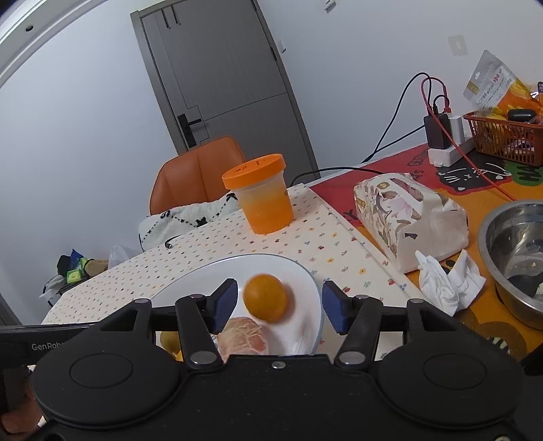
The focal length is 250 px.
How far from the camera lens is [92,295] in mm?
417

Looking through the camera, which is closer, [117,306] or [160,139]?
[117,306]

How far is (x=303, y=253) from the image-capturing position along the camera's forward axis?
0.311 m

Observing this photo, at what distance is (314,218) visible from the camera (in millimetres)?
382

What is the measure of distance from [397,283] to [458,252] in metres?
0.081

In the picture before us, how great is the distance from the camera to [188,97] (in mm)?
1439

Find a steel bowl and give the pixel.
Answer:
[516, 254]

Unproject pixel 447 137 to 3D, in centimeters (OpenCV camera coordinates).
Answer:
(32.4, -16.7, 38.9)

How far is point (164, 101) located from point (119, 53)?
55.4 centimetres

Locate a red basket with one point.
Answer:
(506, 136)

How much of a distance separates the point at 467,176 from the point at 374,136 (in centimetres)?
72.2

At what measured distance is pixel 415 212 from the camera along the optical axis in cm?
20.4

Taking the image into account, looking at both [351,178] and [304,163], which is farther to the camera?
[304,163]

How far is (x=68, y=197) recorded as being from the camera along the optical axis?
1.401 metres

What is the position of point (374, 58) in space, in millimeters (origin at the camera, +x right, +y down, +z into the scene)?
(345, -593, 721)

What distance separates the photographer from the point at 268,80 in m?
1.529

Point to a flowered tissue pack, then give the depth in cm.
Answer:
(407, 217), 20.5 cm

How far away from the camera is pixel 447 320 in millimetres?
70

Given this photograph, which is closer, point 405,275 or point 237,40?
point 405,275

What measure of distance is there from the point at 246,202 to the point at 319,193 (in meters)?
0.158
